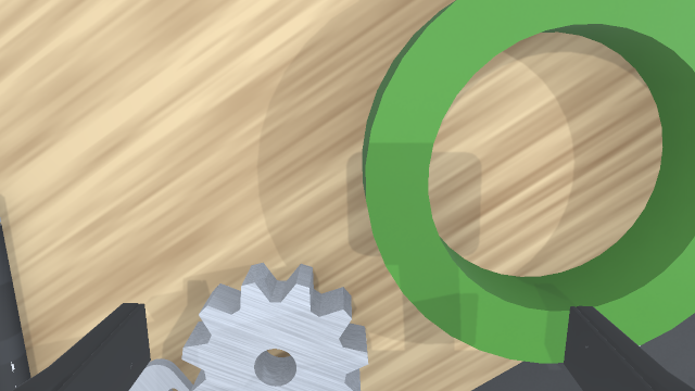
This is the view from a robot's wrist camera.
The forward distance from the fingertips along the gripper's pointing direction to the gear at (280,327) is 24 mm.
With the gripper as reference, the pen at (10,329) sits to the left.
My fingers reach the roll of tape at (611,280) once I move 75 mm right, 2 mm up and 27 mm forward.
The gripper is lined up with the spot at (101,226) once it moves 80 mm left and 15 mm up.
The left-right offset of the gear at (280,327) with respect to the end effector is 22 mm left.
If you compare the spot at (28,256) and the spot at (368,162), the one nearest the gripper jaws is the spot at (368,162).
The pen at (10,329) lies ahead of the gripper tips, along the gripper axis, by 30 mm.
